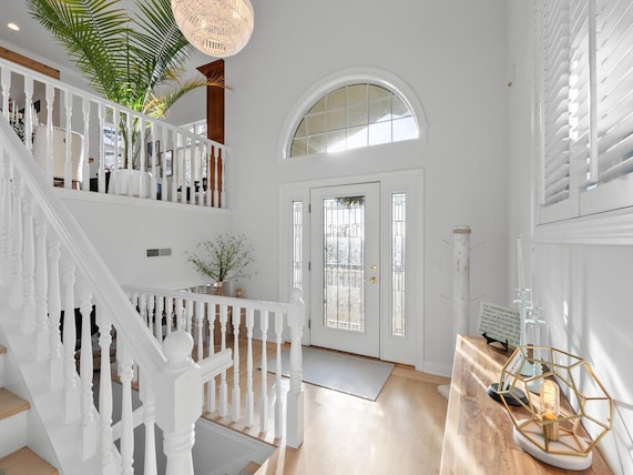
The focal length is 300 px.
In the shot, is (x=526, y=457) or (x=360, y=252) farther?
(x=360, y=252)

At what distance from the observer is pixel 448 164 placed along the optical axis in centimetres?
287

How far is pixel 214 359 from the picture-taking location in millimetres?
2025

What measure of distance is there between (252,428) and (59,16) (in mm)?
3924

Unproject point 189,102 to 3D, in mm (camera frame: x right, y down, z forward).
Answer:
(-2448, -2594, 5859)

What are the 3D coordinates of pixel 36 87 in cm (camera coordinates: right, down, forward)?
(-474, -254, 521)

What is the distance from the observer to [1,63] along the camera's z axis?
2215mm

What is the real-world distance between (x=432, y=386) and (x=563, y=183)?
221 cm

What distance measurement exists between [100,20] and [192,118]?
9.36ft

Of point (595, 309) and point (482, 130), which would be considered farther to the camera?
point (482, 130)

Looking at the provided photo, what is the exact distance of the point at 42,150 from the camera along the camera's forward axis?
2.49 metres

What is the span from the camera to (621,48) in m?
0.63

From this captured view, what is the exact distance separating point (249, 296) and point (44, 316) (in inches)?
110

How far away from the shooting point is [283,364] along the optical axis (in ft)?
10.1

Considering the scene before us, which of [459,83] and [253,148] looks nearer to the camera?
[459,83]

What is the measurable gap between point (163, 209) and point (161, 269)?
0.63m

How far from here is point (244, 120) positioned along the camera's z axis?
409 centimetres

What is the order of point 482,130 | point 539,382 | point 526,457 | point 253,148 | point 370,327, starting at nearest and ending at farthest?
point 526,457 < point 539,382 < point 482,130 < point 370,327 < point 253,148

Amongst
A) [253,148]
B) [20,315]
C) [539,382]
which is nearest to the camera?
[539,382]

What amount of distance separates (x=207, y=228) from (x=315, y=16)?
2.86 meters

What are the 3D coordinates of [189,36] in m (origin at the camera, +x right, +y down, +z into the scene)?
(-0.97, -1.53, 2.32)

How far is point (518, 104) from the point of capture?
6.78 ft

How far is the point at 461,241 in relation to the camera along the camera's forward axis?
2.54 metres
